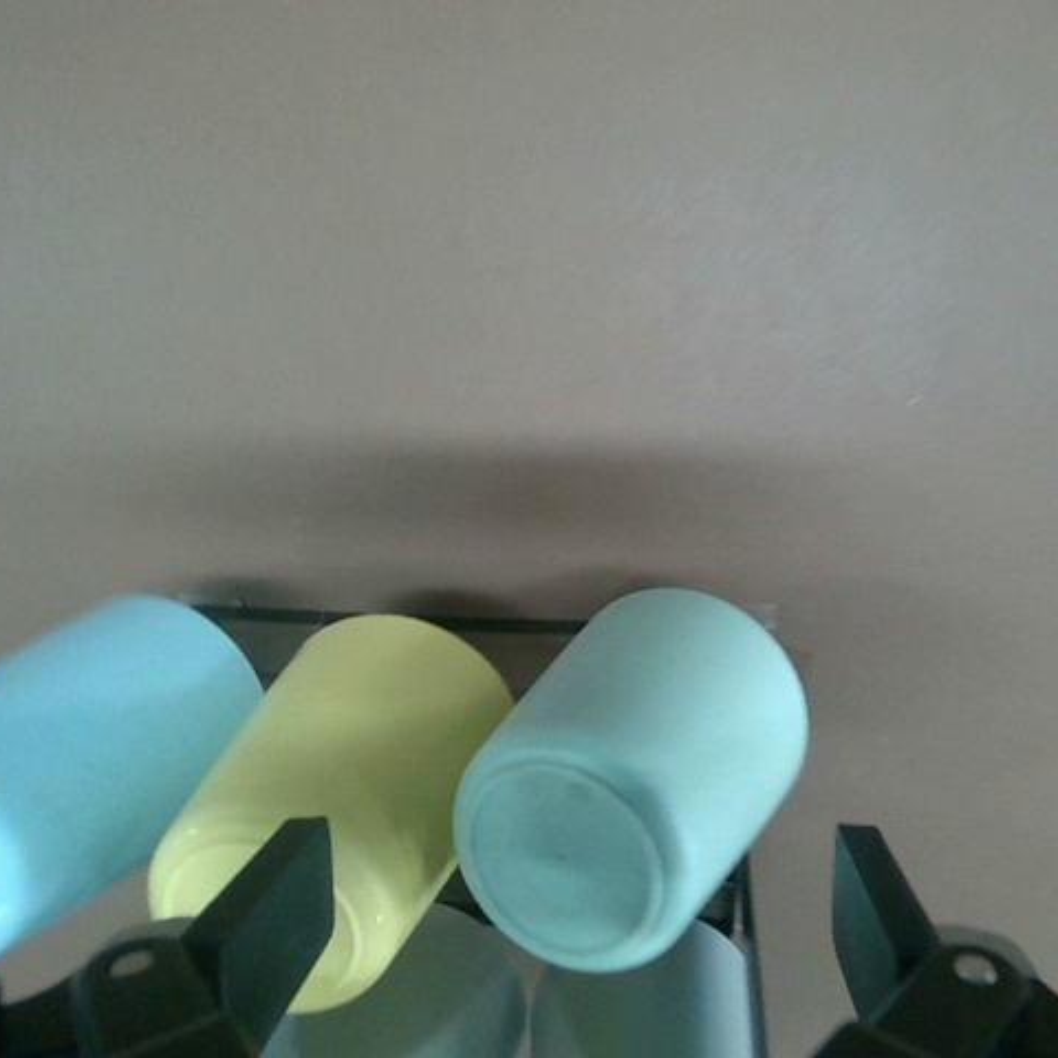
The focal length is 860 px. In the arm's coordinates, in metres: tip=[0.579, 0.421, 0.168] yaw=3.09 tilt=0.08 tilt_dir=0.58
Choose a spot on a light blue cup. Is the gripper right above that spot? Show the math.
Light blue cup: at (629, 781)
Spot straight below the gripper: (599, 804)
Offset right in the image: about 0.006 m
Offset up in the image: about 0.005 m
Image right, in the arm's axes = (cos(yaw), sin(yaw)) = (cos(3.09), sin(3.09)) = (-0.999, 0.052)
Image up, in the arm's axes = (-sin(yaw), cos(yaw)) = (-0.052, -0.999)
Move = offset right * image right + offset up * image up = 0.006 * (-0.999, 0.052) + 0.005 * (-0.052, -0.999) = (-0.006, -0.005) m
Goal = tip + move = (0.579, 0.421) + (-0.006, -0.005) = (0.573, 0.416) m
Distance to move = sqrt((-0.006)^2 + (-0.005)^2) = 0.008 m
Lined up (within 0.02 m)? 0.008 < 0.02, so yes
